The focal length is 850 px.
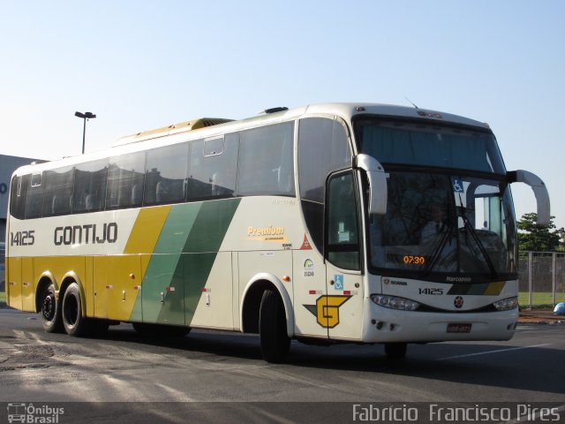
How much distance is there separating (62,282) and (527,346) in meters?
9.82

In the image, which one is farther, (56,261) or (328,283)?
(56,261)

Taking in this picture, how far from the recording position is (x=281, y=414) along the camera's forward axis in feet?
26.6

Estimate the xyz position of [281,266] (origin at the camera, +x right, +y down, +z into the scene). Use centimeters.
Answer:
(-2, 80, 1245)

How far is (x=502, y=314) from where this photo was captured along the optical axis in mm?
11539

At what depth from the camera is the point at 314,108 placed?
40.2 feet

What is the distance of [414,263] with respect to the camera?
11.0 meters

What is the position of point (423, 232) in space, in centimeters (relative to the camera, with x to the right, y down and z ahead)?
(186, 27, 1123)

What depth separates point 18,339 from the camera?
16406mm

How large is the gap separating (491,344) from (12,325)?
1133 centimetres

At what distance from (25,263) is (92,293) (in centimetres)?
348

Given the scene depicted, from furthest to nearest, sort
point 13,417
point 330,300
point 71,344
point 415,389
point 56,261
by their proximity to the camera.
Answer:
point 56,261, point 71,344, point 330,300, point 415,389, point 13,417

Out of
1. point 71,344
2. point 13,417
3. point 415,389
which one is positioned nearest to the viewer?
point 13,417

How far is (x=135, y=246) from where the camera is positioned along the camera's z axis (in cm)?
1606

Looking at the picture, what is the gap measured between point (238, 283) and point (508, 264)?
4.14 meters

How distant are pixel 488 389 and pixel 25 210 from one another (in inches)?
537

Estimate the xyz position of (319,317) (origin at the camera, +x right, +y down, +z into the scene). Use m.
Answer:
(0.50, 1.44, 11.62)

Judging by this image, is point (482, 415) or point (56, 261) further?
point (56, 261)

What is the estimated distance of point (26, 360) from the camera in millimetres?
12711

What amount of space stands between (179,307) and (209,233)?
1.62 metres

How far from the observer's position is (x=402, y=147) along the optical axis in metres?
11.5

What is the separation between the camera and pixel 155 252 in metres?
15.5

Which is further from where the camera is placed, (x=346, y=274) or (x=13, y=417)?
(x=346, y=274)
